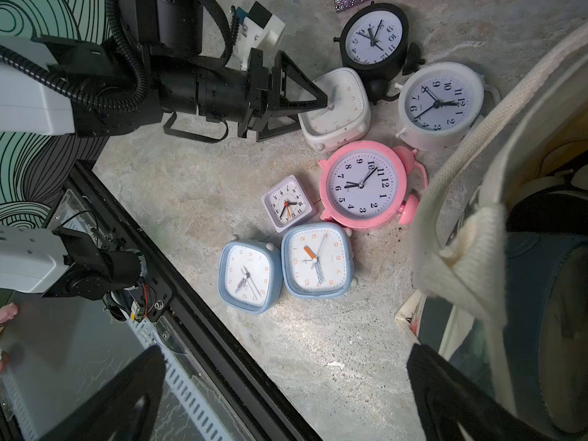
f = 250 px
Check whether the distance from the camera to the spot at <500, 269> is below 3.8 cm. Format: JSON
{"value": false}
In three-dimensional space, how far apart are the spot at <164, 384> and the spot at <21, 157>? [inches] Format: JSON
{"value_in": 20.8}
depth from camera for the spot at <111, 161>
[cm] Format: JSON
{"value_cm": 52.5}
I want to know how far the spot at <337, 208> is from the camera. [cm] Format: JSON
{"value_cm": 33.4}
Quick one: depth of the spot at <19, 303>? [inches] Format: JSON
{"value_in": 21.7}
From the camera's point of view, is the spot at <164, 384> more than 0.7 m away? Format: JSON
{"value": false}
